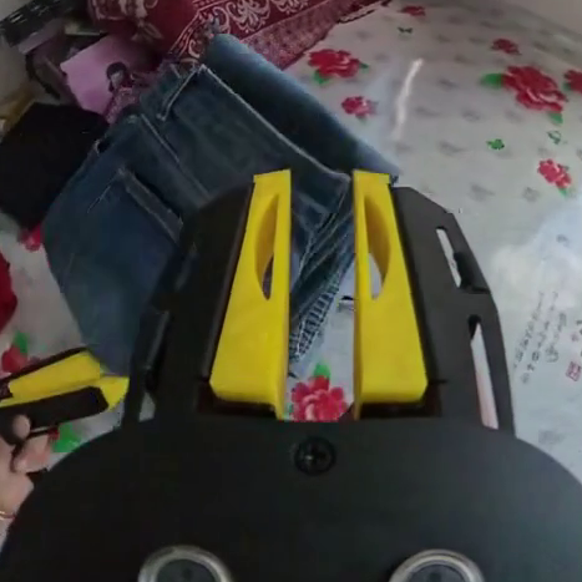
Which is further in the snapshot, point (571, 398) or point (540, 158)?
point (540, 158)

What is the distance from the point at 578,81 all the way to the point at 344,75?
648mm

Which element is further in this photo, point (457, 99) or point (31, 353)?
point (457, 99)

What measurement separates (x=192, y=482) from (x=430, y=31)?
1.03m

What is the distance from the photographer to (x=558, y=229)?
505 mm

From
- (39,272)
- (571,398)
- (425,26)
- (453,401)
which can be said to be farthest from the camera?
(425,26)

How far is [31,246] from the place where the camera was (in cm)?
56.9

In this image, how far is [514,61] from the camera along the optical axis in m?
0.65

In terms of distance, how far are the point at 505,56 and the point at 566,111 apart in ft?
0.74

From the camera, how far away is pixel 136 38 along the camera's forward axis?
50.7cm

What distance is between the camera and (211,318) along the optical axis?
3.07 inches

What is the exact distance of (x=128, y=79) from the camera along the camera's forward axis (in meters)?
0.59

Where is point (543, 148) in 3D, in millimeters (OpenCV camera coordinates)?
(521, -255, 561)

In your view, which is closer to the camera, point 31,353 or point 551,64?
point 31,353

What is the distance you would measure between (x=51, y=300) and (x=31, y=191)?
0.24 metres

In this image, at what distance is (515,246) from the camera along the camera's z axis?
0.51 metres

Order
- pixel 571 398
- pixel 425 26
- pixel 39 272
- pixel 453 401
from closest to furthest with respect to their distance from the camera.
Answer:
pixel 453 401, pixel 571 398, pixel 39 272, pixel 425 26

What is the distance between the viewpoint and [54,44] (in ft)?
1.70

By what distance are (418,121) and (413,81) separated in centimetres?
13.0

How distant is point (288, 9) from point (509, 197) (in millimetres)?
635

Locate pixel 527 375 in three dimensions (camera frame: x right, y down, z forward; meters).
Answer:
(0.330, 0.141, 0.441)

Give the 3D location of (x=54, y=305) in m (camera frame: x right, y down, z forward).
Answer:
(-0.395, 0.048, 0.527)

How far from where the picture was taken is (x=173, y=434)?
57 millimetres
